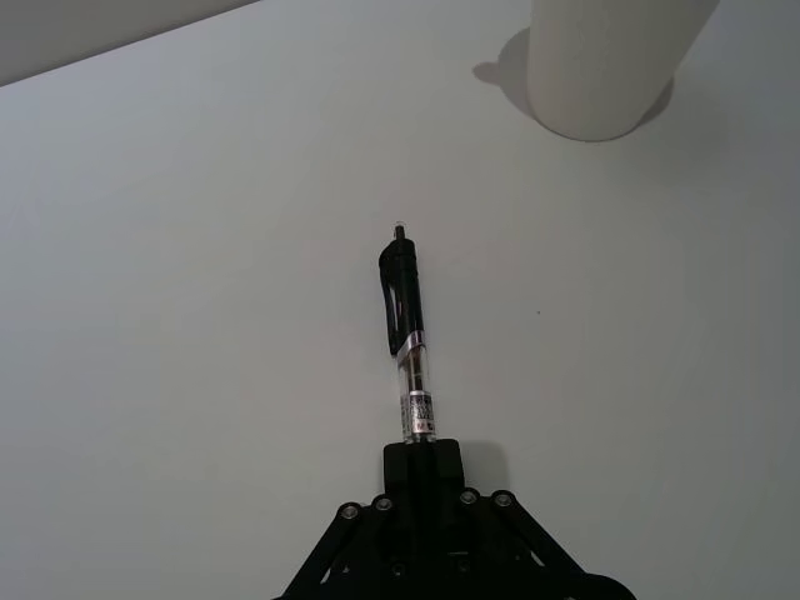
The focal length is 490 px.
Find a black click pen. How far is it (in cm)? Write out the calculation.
Pixel: (398, 256)
Endpoints: (388, 335), (423, 331)
Size in pixels = √((423 - 388)² + (335 - 331)²) = 35 px
True size ≈ 1.4 cm
Distance from the camera = focal length · true size / size in pixels = 490 · 1.4 / 35 = 19.6 cm
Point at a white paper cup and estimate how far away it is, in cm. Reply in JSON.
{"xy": [604, 56], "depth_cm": 20.0}
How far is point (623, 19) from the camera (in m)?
0.18
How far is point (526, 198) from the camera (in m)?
0.23
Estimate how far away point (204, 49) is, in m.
0.27
